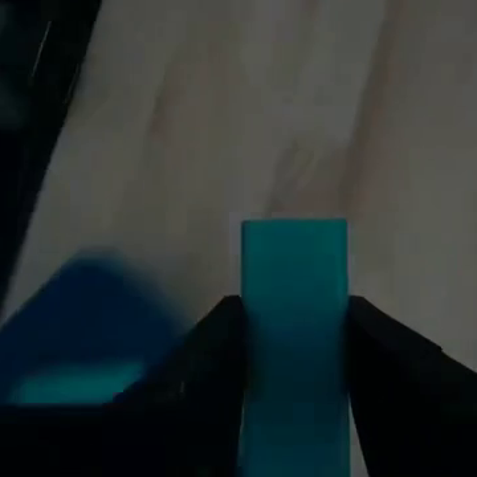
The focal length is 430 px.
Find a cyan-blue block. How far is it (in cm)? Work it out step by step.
Position in the image: (293, 259)
Edges: (248, 347), (343, 347)
Apparent size = 343 - 248 = 95 px
Physical size ≈ 2.1 cm
Distance from the camera = focal length · physical size / apparent size = 430 · 2.1 / 95 = 9.5 cm
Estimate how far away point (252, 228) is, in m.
0.096
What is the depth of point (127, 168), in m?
0.290
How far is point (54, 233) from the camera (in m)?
0.284
